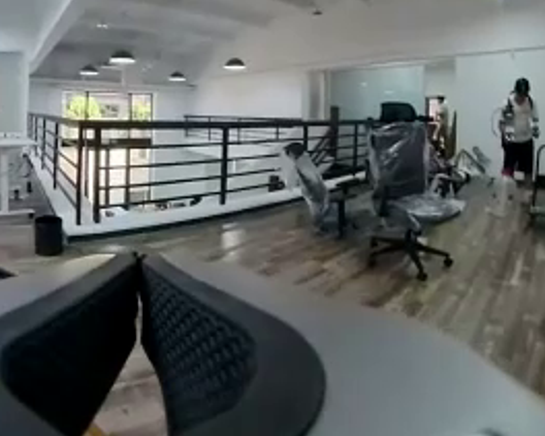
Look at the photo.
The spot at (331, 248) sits 2.83 m from the camera.
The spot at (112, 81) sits 4.34 m from the camera.
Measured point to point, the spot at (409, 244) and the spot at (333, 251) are 0.59 m apart.
